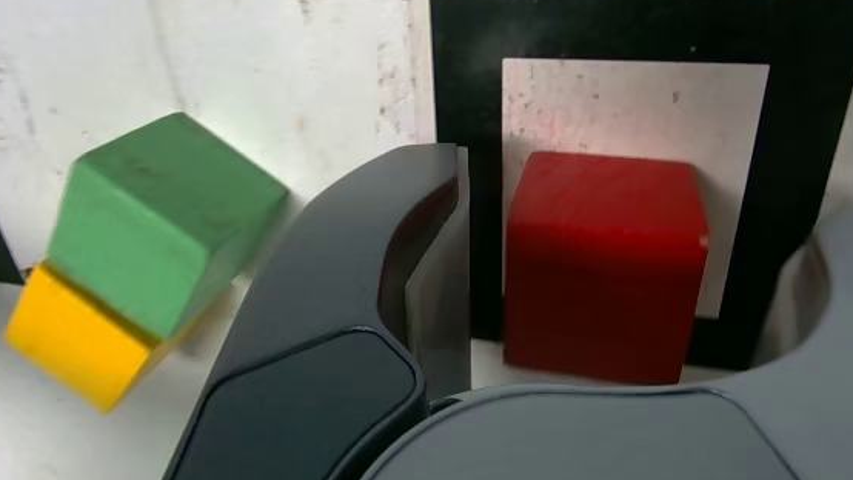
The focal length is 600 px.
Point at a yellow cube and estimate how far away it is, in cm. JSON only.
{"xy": [70, 333], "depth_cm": 17.2}
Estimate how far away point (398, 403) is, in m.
0.067
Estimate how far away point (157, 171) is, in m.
0.155
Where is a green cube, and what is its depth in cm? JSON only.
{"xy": [168, 211], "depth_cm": 14.8}
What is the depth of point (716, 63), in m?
0.135
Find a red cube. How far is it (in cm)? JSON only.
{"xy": [607, 233], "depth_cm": 11.9}
